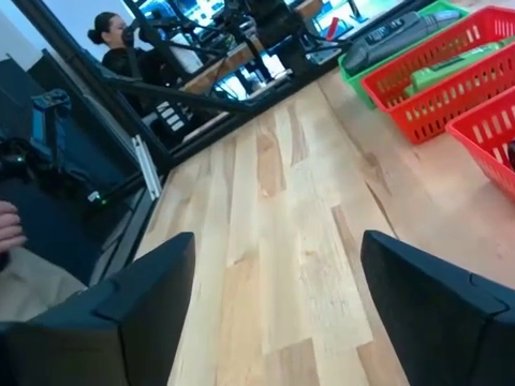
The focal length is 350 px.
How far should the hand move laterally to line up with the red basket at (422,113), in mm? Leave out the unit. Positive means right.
+151
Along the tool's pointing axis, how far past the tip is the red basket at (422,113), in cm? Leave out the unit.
24.3
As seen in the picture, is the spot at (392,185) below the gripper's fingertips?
no
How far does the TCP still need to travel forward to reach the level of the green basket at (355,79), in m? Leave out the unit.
0.369
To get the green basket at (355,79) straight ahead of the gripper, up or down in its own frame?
up
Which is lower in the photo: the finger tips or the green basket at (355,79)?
the finger tips
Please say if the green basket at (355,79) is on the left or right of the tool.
right
